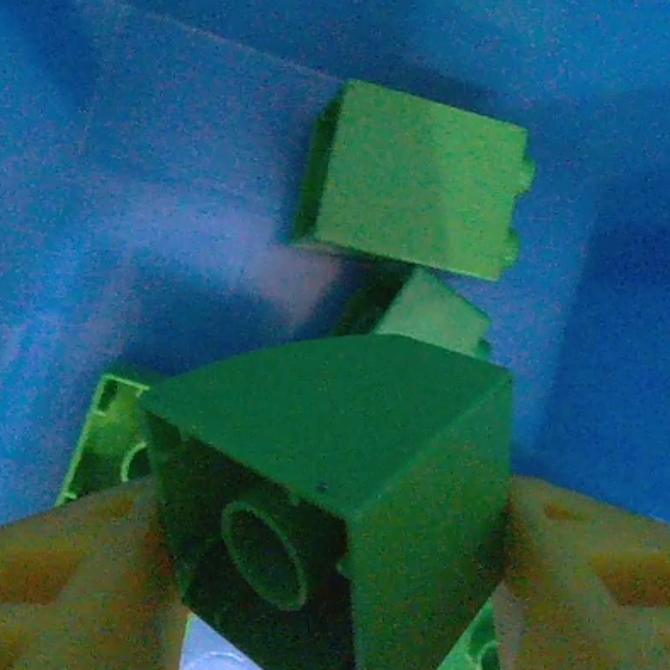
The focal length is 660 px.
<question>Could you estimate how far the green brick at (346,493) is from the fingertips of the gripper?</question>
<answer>1.5in</answer>
